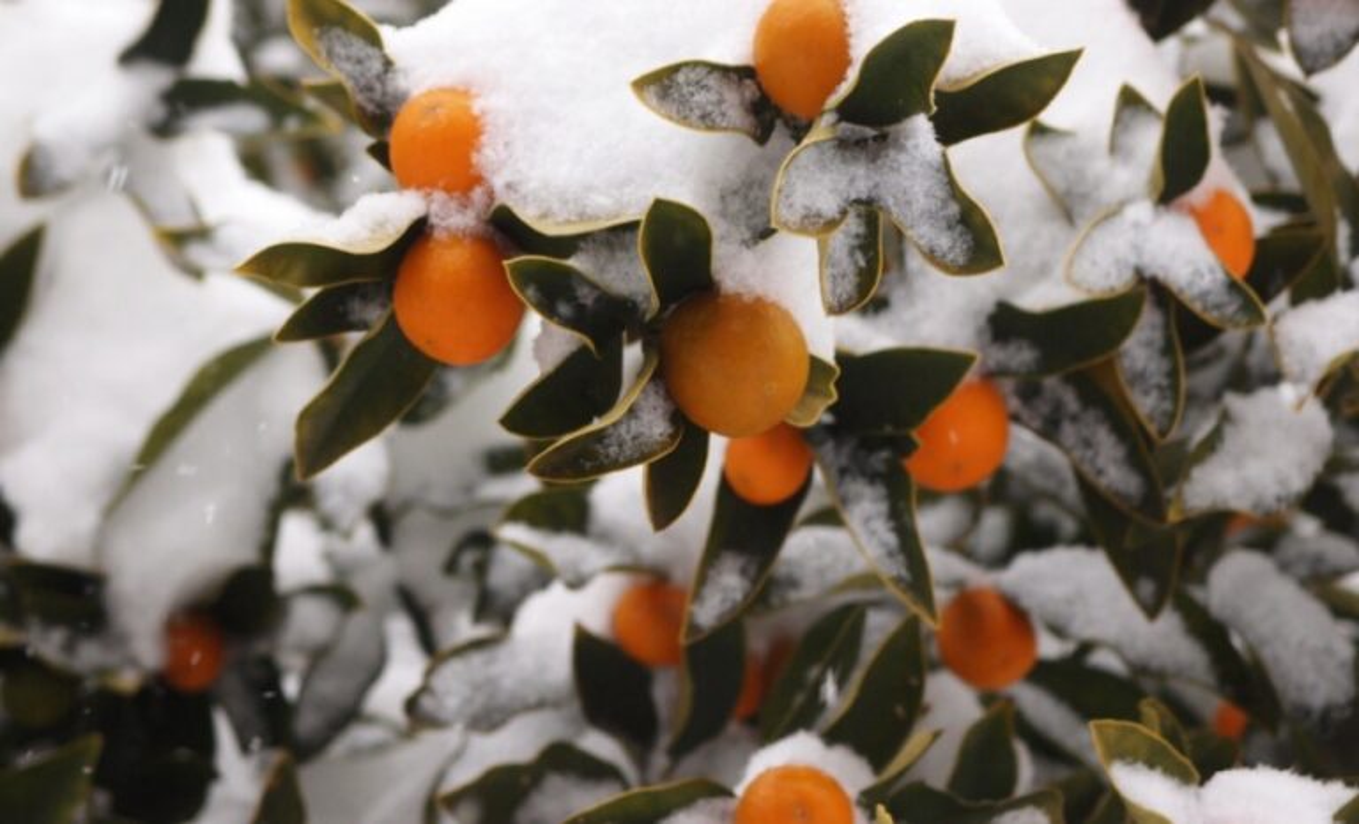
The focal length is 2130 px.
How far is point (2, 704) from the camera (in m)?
0.59
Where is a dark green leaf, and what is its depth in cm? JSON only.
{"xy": [361, 396], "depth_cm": 43.8}
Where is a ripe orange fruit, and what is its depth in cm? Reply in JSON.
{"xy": [733, 363], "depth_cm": 39.3}
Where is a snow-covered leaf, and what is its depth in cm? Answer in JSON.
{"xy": [880, 513], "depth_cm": 46.2}
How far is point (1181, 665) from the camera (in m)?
0.54
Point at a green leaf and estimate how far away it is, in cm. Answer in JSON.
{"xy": [335, 259], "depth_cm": 40.6}
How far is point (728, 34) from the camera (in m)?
0.42
